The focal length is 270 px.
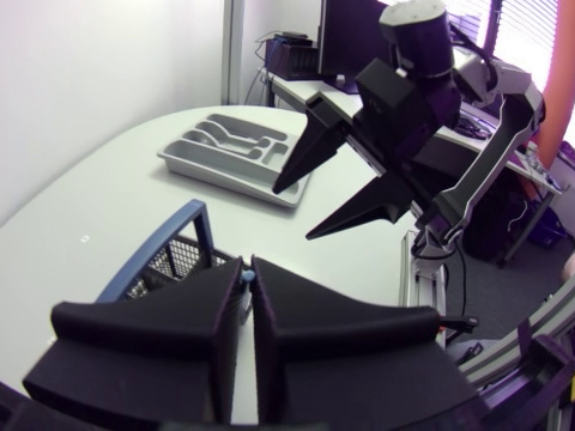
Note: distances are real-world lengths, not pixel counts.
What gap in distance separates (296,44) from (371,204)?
1.354 metres

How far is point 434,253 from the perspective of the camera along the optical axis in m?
0.440

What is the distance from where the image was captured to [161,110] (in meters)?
0.927

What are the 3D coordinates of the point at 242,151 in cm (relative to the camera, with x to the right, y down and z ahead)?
(-11.9, -17.3, 71.0)

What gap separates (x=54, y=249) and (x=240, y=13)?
927mm

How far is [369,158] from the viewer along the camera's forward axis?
0.767 feet

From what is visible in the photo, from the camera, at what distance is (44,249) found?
1.293 ft

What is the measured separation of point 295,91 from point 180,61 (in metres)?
0.557

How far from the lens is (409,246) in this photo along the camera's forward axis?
0.519m

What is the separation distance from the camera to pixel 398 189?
200mm

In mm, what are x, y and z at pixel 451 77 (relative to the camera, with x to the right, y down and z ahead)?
(157, -121, 194)

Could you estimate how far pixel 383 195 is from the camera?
0.661 feet

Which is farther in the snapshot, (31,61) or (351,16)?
(351,16)

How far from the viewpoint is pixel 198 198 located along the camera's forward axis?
583 mm

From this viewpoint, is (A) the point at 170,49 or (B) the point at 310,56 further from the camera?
(B) the point at 310,56

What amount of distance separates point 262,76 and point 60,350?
169.5cm

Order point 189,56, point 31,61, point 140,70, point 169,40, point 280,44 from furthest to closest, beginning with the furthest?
point 280,44, point 189,56, point 169,40, point 140,70, point 31,61

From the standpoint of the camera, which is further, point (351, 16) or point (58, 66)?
point (351, 16)

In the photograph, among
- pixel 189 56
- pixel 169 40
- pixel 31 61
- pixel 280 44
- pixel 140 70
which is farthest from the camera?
pixel 280 44

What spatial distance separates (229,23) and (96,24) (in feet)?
1.542

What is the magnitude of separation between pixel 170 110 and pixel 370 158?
100.9 centimetres

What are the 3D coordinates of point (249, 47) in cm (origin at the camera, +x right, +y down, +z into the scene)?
(-19.6, -100.3, 138.9)

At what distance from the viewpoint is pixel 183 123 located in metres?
0.833
